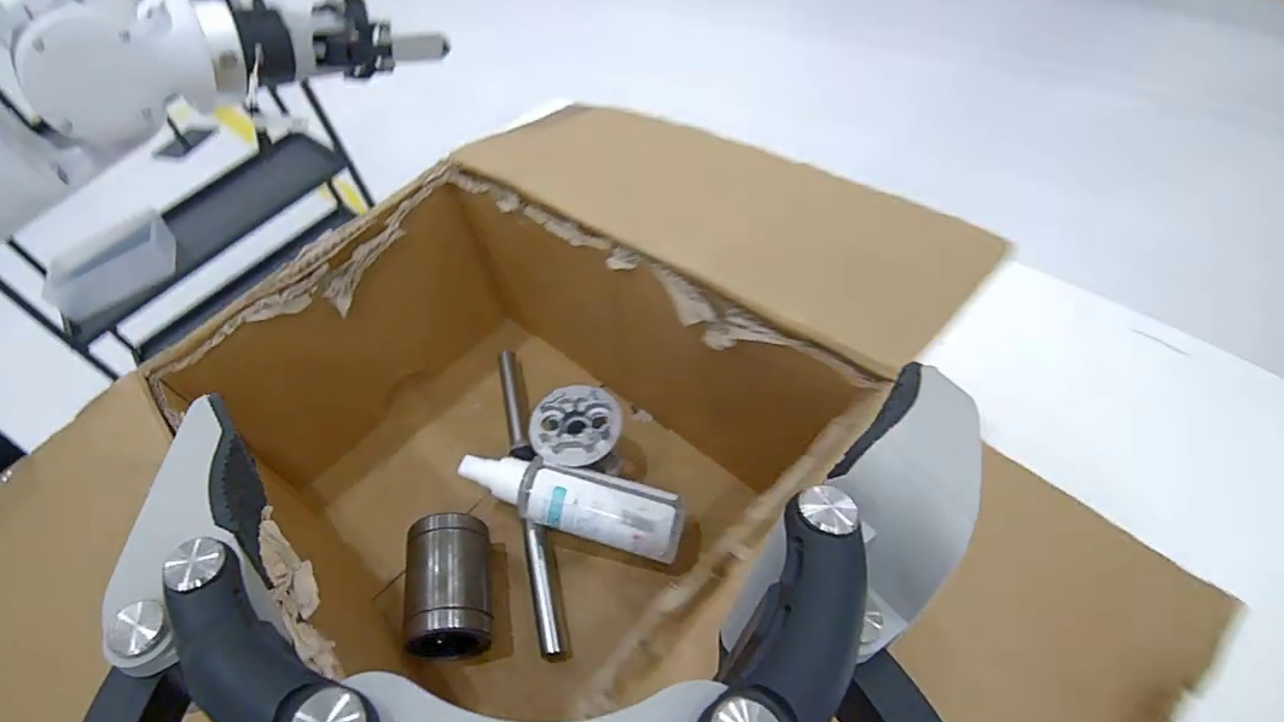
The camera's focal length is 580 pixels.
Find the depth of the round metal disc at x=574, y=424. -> 0.367 meters
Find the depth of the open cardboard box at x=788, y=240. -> 0.271 meters
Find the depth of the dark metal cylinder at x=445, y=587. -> 0.324 meters
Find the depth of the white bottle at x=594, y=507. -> 0.332 meters
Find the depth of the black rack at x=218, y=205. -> 1.391 meters
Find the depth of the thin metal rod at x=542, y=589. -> 0.338 meters
